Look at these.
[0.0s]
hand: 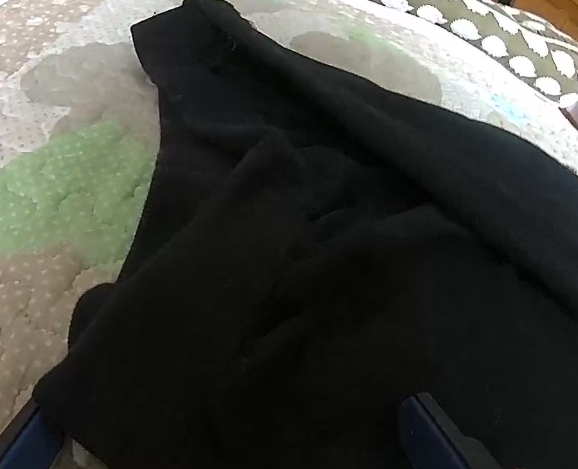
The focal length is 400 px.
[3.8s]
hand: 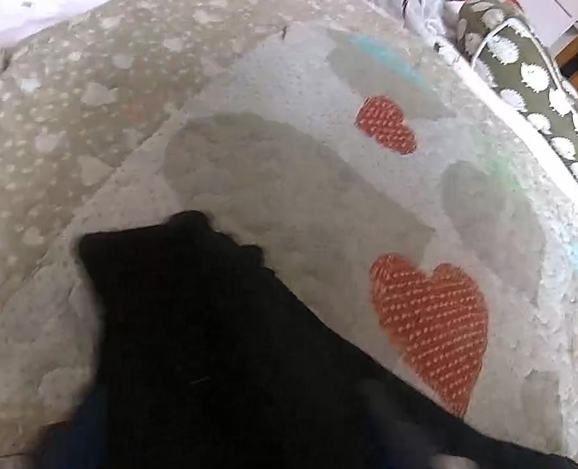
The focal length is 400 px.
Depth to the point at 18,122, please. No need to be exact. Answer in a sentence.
Along the camera's viewing axis, the point at 18,122 is 14 cm out.

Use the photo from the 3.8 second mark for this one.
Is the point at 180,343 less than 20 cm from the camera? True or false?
True.

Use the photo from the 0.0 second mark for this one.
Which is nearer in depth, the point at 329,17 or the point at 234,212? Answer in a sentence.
Measured from the camera, the closer of the point at 329,17 and the point at 234,212 is the point at 234,212.

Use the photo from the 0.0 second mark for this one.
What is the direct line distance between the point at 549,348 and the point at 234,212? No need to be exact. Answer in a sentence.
Between the point at 549,348 and the point at 234,212, the distance is 14 cm.

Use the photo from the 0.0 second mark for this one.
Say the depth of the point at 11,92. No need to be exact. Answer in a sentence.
Relative to the camera, the point at 11,92 sits at a depth of 17 cm.

